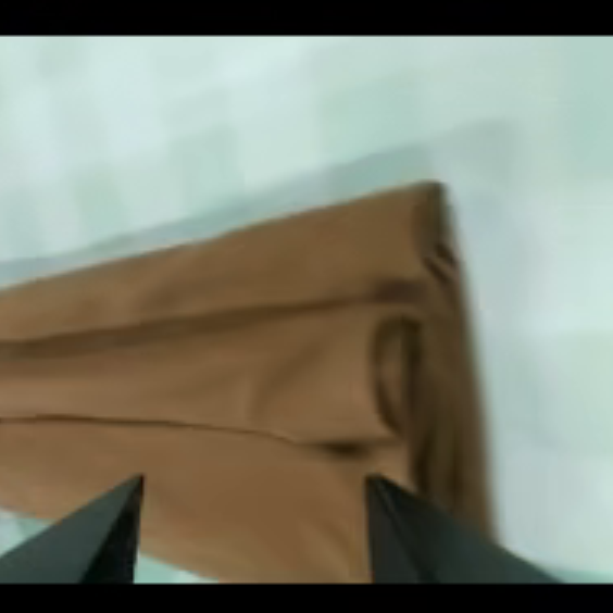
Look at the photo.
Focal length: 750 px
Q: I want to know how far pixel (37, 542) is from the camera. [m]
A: 0.142 m
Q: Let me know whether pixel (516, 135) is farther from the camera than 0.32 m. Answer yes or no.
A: no
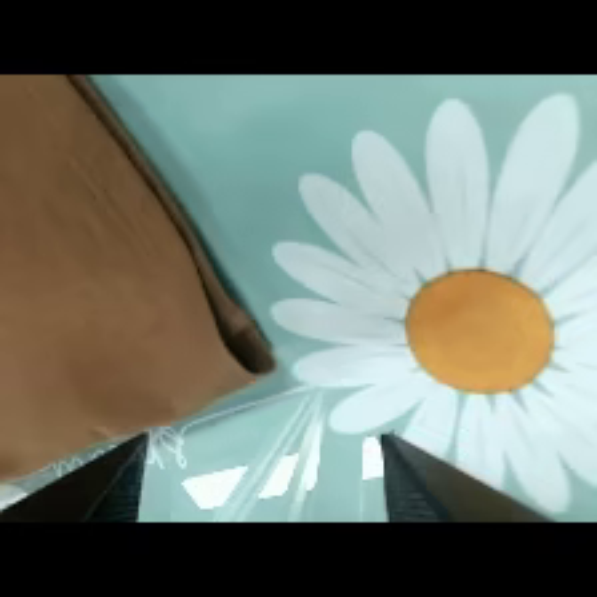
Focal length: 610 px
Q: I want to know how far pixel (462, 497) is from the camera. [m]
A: 0.144 m
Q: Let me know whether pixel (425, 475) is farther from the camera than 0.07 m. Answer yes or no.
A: yes
